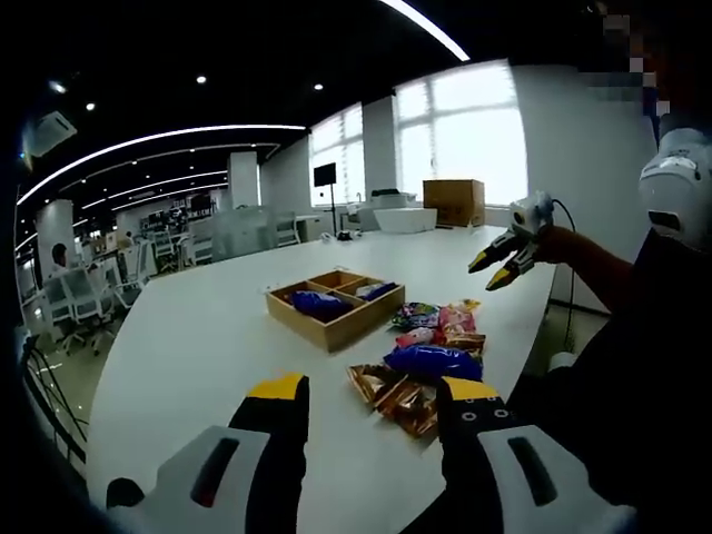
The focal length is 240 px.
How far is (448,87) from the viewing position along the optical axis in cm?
206.3

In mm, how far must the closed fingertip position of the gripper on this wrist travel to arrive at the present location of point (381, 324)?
286

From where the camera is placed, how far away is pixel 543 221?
0.309 metres

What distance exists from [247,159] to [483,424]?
20.102 feet

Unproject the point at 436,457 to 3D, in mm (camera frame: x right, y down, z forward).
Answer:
(61, 171, 155)

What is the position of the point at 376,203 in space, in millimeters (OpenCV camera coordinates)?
(87, -801, 2711)

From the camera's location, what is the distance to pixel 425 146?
8.464 feet

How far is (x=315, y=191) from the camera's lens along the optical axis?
4410 millimetres

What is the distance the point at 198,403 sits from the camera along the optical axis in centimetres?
20.1

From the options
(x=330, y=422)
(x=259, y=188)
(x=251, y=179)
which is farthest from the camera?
(x=259, y=188)

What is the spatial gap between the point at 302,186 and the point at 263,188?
2.080m

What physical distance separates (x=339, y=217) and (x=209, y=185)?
4387 mm

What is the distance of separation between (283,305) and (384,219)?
3.950ft

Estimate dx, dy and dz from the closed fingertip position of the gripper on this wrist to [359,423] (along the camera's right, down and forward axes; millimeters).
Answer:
(-7, 108, 81)

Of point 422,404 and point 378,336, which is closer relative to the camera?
point 422,404

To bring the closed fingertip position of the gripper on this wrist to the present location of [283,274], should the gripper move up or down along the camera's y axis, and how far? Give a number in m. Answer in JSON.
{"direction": "up", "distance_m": 0.037}

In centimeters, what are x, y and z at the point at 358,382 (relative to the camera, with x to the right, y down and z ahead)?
(-1.2, 12.7, 24.4)

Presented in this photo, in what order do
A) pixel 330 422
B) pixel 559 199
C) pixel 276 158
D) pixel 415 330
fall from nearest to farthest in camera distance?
pixel 330 422 → pixel 415 330 → pixel 559 199 → pixel 276 158

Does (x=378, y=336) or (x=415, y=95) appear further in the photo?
(x=415, y=95)

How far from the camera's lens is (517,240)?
37.4cm

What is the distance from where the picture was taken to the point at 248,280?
673 mm

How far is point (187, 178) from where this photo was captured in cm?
465.5

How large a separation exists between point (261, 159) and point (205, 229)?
4242mm

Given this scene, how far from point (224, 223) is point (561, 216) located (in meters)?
2.759

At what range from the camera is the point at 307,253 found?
100.6cm

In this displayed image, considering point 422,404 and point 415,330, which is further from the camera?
point 415,330

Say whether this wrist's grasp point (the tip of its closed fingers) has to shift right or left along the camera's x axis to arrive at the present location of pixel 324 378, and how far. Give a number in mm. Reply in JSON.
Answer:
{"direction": "left", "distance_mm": 56}
